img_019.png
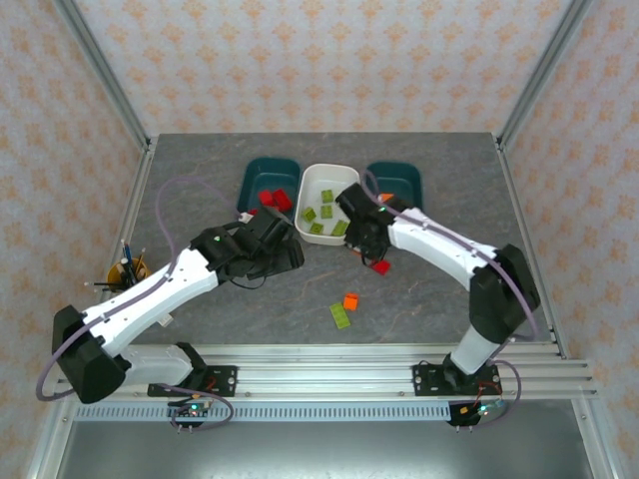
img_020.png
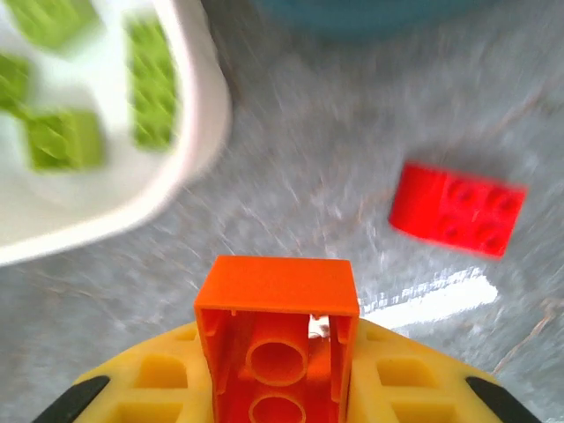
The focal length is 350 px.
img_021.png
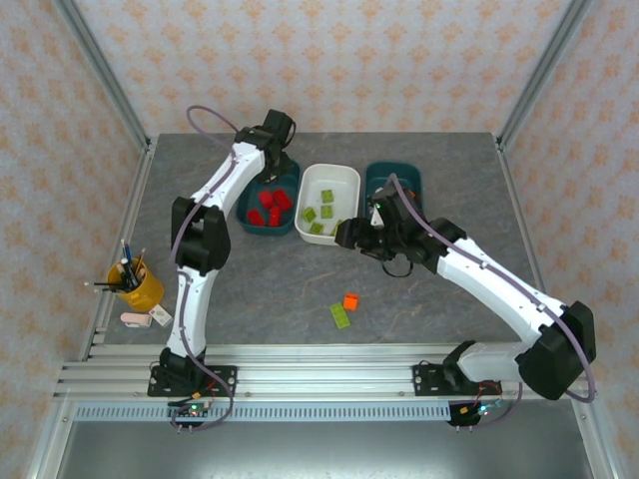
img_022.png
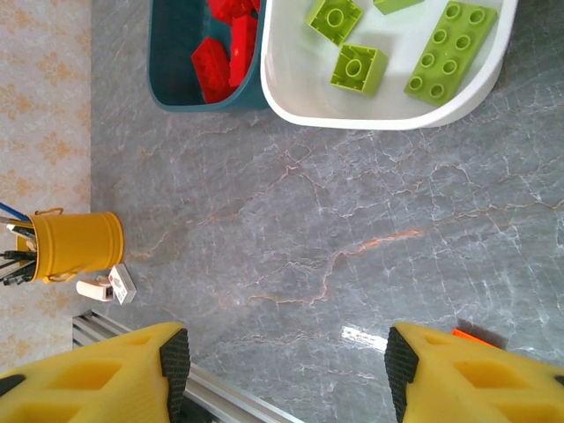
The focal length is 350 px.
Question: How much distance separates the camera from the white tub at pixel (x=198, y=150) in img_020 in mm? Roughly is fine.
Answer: That's 125 mm.

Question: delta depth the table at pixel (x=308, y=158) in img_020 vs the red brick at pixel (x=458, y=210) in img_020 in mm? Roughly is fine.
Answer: Roughly 28 mm farther from the camera.

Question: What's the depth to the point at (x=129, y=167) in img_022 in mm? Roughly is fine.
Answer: I'd say 517 mm.

